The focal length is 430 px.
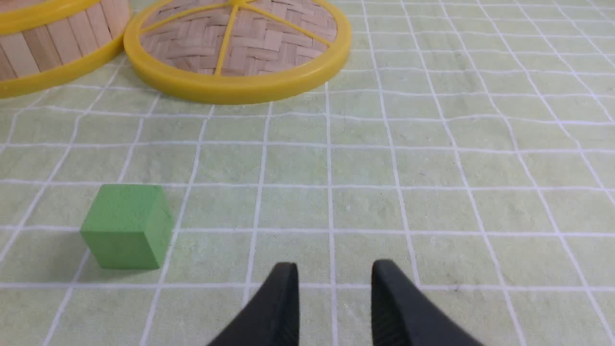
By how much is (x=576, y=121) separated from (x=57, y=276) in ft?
1.21

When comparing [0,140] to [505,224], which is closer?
[505,224]

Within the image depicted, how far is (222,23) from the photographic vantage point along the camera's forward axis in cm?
37.2

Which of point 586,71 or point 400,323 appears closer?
point 400,323

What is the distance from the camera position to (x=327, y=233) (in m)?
0.26

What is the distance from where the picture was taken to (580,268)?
24.0cm

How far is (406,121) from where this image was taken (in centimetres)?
33.9

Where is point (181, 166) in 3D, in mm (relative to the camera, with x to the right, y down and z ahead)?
(-94, -10, 305)

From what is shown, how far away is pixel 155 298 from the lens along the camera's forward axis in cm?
23.1

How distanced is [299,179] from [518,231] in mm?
139

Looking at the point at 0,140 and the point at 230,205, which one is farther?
the point at 0,140

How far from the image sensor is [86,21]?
361 mm

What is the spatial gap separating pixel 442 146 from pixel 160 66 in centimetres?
23.4

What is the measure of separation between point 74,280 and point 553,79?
0.39 meters

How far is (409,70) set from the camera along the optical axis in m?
0.39

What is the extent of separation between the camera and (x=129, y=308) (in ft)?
0.75

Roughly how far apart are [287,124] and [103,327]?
188 mm

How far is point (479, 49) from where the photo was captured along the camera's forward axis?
0.42 m

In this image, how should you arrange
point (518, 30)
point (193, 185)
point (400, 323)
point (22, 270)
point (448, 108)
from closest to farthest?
point (400, 323) < point (22, 270) < point (193, 185) < point (448, 108) < point (518, 30)

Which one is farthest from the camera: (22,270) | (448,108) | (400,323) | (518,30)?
(518,30)

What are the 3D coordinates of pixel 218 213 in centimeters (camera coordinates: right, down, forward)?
(-6.1, 2.1, 27.4)

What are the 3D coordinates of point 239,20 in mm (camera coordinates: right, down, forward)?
(-66, -137, 374)

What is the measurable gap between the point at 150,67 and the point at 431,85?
235mm
